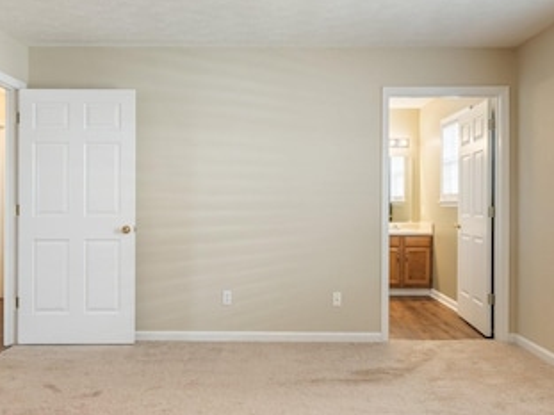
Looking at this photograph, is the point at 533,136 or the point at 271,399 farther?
the point at 533,136

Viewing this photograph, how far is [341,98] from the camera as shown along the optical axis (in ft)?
15.2

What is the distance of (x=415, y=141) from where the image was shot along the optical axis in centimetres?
753

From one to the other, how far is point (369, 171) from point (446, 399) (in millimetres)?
2023

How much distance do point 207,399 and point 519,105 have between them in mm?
3488

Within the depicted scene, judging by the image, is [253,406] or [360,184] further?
[360,184]

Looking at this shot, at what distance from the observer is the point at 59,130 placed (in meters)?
4.42

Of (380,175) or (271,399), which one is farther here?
(380,175)

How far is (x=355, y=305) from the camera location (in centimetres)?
463

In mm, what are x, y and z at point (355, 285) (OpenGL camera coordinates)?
(675, -676, -4641)

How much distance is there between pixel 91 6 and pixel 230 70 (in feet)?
4.36

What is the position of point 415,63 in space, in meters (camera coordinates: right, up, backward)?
(1.20, 1.25, -4.62)

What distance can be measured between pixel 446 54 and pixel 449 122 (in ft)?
5.08

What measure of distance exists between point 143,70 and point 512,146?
10.6 ft

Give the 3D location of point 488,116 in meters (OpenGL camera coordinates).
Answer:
(1.87, 0.80, -4.73)

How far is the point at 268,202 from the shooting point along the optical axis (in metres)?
4.62

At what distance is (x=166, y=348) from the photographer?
4362 millimetres

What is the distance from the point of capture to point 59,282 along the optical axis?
4.43 m

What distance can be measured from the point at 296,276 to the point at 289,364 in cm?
86

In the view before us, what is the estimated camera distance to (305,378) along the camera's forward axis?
365 centimetres

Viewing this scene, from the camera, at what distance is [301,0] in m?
3.52
